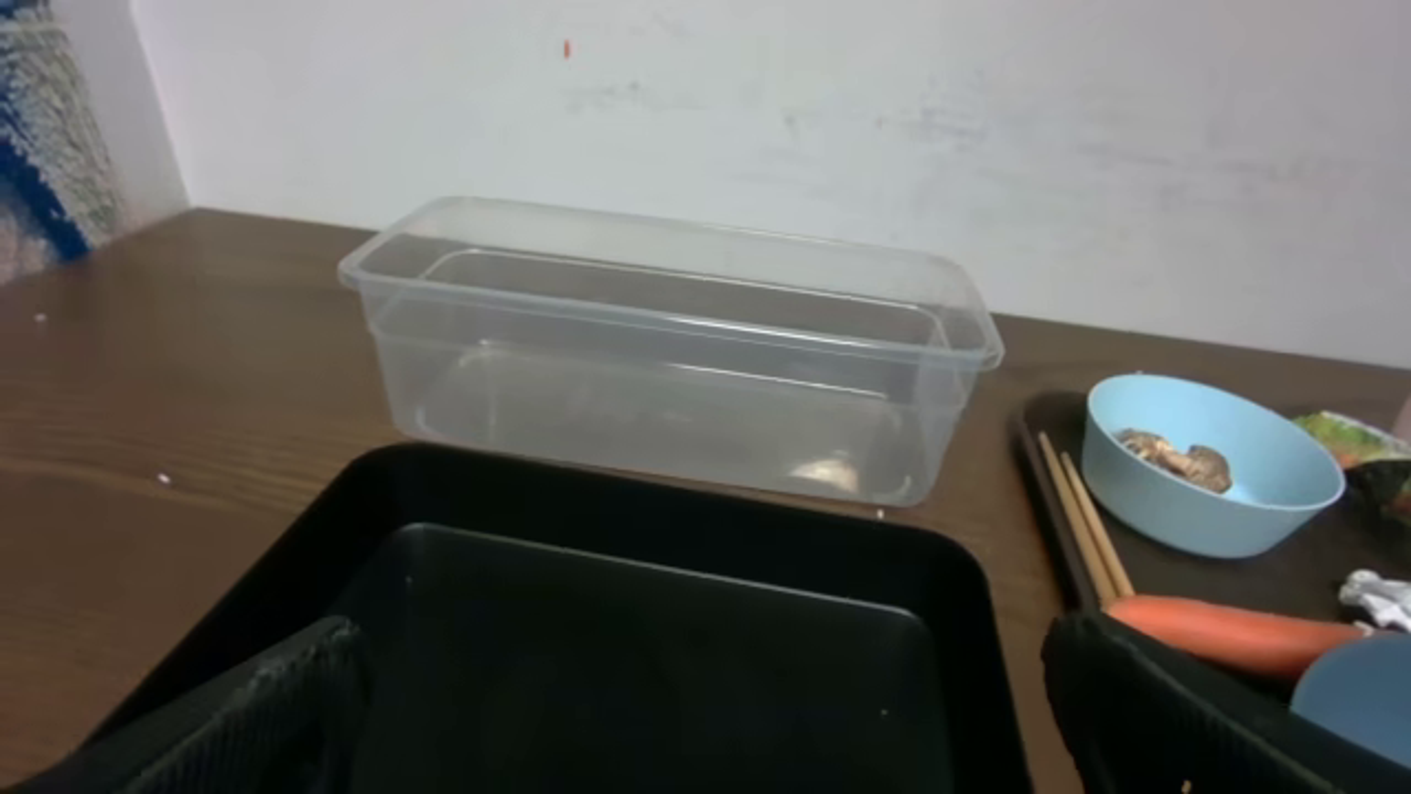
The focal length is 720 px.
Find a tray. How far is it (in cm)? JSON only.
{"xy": [644, 636], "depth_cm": 29.1}
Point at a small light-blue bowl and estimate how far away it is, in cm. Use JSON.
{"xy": [1226, 526], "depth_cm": 33.6}
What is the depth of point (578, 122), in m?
0.564
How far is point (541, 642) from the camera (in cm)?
28.5
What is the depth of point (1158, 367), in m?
0.549
